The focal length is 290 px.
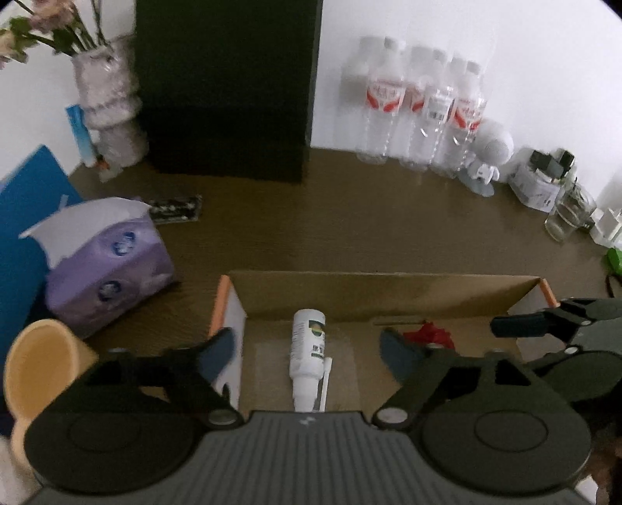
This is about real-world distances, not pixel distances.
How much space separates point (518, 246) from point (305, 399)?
16.12 inches

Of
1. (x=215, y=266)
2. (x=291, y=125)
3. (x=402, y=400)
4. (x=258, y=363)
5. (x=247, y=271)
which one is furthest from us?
(x=291, y=125)

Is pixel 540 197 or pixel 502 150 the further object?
pixel 540 197

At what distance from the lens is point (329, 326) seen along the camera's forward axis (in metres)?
0.275

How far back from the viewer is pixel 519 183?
1.556ft

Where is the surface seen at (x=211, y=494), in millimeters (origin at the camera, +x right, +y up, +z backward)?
(-17, -40, -34)

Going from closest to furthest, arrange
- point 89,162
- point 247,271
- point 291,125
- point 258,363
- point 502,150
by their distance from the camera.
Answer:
1. point 247,271
2. point 258,363
3. point 291,125
4. point 502,150
5. point 89,162

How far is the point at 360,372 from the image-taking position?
24.8cm

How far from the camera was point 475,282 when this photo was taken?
9.73 inches

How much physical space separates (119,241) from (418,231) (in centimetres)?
36.1

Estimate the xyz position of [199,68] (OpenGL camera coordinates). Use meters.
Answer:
(-0.145, 0.246, -0.292)

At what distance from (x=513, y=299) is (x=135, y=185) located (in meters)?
0.566

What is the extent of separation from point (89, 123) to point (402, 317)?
1.814ft

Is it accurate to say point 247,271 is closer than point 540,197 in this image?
Yes

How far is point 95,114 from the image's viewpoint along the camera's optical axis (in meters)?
0.327

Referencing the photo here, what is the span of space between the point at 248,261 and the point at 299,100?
0.208m

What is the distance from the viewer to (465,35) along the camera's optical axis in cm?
31.1

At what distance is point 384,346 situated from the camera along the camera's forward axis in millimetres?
128

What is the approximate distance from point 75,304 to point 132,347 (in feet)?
0.239

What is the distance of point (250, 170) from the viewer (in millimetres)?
412

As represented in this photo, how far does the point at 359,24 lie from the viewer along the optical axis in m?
0.327

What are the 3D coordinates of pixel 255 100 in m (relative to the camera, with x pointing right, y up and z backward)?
(-0.073, 0.204, -0.326)

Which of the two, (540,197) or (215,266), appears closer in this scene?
(215,266)
